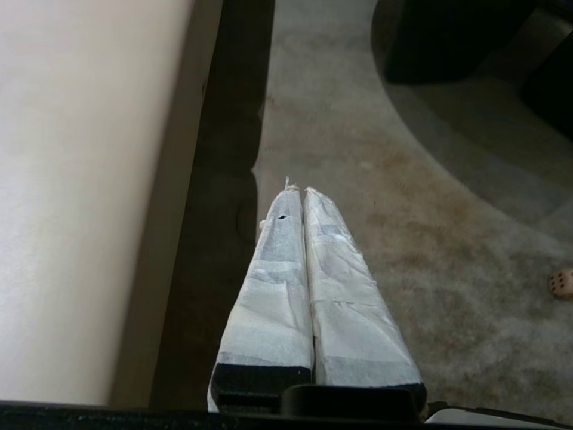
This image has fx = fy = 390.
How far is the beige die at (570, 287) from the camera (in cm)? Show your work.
Physical span ≈ 6.2 cm
Endpoints: (570, 268), (570, 300)
Apparent span = 300 - 268 = 32 px
Depth = focal length × physical span / apparent span = 390 × 6.2 / 32 = 75.6 cm
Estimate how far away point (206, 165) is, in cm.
82.6
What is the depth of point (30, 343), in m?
0.240
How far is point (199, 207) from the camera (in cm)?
78.2
